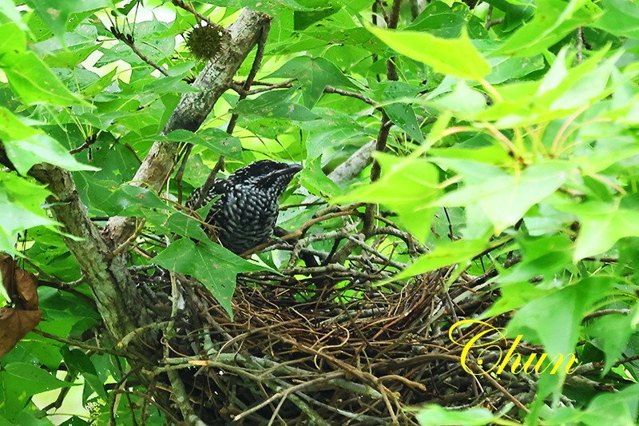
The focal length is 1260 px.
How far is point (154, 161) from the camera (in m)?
1.038
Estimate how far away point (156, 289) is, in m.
1.052
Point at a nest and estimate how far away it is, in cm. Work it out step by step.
Pixel: (335, 340)
Opposite edges: (168, 347), (504, 321)
Apparent span = sqrt((504 - 168)**2 + (347 - 321)**2) = 337 px
True span ~ 27.0 cm
Distance = focal length * true span / apparent span = 1260 * 27.0 / 337 = 100.9 cm
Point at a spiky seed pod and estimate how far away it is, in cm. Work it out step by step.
Pixel: (206, 41)
Opposite edges: (188, 49), (226, 33)
Apparent span = sqrt((226 - 188)**2 + (49 - 33)**2) = 41 px
True span ~ 3.3 cm
Distance = focal length * true span / apparent span = 1260 * 3.3 / 41 = 101.4 cm
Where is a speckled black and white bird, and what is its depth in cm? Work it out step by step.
Pixel: (247, 203)
Opposite edges: (217, 238), (285, 163)
Apparent span = sqrt((285 - 217)**2 + (238 - 163)**2) = 101 px
True span ~ 9.6 cm
Distance = focal length * true span / apparent span = 1260 * 9.6 / 101 = 119.8 cm
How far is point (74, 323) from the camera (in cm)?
109.0
